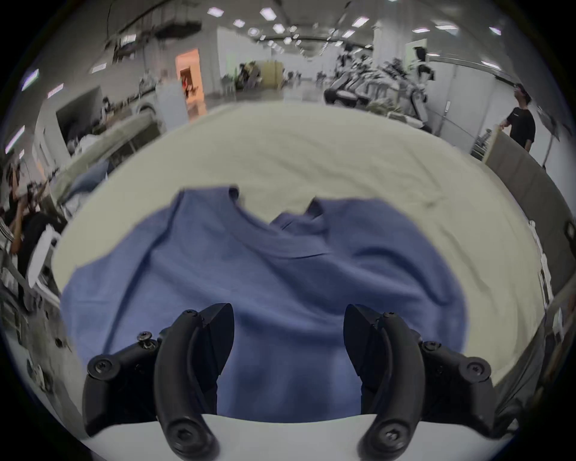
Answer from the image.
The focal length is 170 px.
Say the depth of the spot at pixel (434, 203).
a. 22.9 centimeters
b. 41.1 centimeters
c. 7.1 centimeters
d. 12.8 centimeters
a. 22.9 centimeters
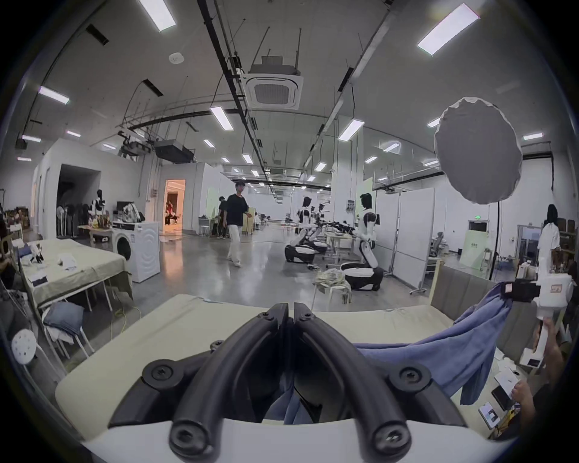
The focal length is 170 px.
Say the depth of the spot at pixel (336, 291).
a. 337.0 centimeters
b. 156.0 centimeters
b. 156.0 centimeters
